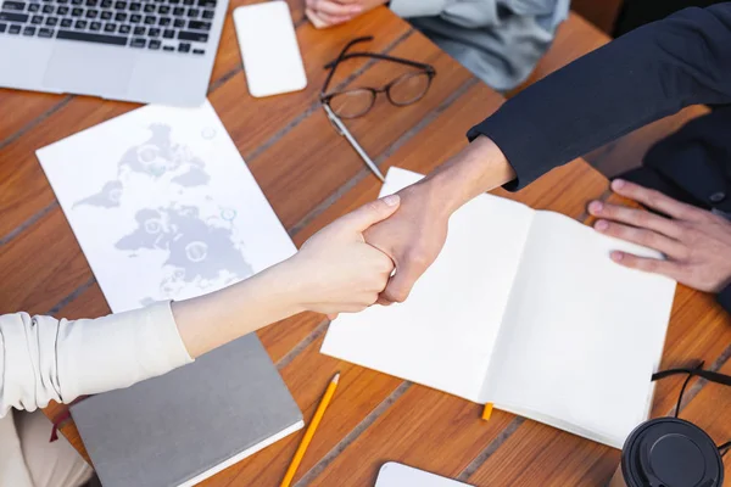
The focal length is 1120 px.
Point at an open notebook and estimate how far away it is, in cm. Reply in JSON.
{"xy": [524, 322], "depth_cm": 116.6}
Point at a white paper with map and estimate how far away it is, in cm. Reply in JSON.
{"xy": [163, 206], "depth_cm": 122.4}
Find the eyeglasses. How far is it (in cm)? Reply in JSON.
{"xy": [369, 95], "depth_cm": 128.4}
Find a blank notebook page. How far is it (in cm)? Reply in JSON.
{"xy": [580, 334], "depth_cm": 116.3}
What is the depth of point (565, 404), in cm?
112.8
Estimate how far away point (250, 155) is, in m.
1.25
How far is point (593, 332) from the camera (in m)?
1.16
